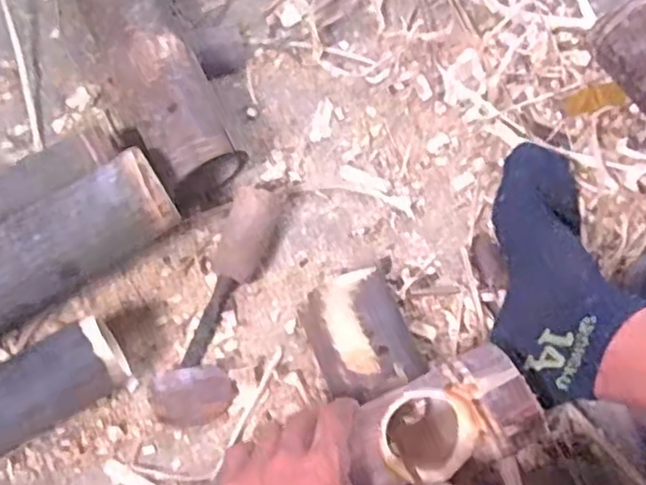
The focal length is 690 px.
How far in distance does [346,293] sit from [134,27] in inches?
11.97

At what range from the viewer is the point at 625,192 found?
0.631 m

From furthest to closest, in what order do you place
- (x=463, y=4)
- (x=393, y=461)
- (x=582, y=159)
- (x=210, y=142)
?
(x=463, y=4), (x=582, y=159), (x=210, y=142), (x=393, y=461)

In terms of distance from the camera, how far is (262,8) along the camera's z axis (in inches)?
28.21

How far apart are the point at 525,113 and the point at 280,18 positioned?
0.867 feet

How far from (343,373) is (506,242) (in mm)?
174

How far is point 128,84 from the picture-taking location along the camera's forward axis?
1.991 ft

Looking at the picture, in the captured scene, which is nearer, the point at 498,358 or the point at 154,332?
the point at 498,358

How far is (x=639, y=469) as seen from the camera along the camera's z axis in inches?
22.04

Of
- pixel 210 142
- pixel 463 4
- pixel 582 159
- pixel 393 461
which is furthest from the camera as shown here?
pixel 463 4

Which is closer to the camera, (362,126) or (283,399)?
(283,399)

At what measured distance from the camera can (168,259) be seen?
627 mm

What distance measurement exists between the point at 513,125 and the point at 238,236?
28.6 cm

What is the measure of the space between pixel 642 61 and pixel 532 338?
0.271 meters

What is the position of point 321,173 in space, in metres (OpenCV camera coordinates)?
(-0.002, -0.065, 0.654)

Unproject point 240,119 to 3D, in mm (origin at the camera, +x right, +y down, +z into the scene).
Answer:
(-80, -119, 670)

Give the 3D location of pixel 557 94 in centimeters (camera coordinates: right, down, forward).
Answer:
(22.8, -14.4, 67.7)

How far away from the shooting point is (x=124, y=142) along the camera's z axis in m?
0.655

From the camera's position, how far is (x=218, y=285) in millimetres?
606

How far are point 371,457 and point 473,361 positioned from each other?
0.330 ft

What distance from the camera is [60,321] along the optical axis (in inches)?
23.93

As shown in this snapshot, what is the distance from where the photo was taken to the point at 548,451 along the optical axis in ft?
1.885

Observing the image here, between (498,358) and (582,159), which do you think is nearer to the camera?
(498,358)
